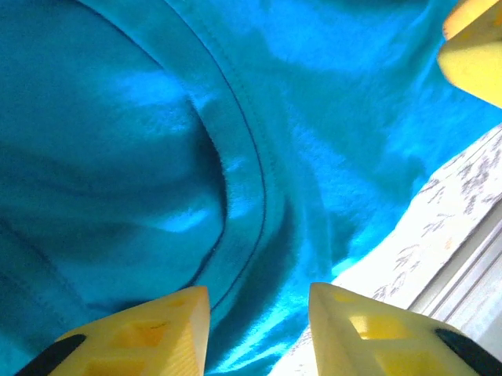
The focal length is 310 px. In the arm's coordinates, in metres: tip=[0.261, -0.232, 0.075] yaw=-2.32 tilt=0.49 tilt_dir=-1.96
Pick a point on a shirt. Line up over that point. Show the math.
Shirt: at (118, 117)
Where the gripper would land: (216, 247)
Error right in the picture ≈ -0.031 m
Error up in the picture ≈ 0.054 m
Picture right, in the arm's axes = (cos(yaw), sin(yaw)) = (cos(-2.32), sin(-2.32)) = (-0.681, -0.732)
Picture up, in the arm's axes = (-sin(yaw), cos(yaw)) = (0.732, -0.681)
Move = error right × picture right + error up × picture up = -0.031 × (-0.681, -0.732) + 0.054 × (0.732, -0.681) = (0.061, -0.014) m
Target = tip + move = (0.261, -0.232) + (0.061, -0.014) = (0.322, -0.246) m
Distance to move = √(0.061² + (-0.014)²) = 0.063 m
Already lined up (within 0.02 m)? 0.063 ≥ 0.02, so no
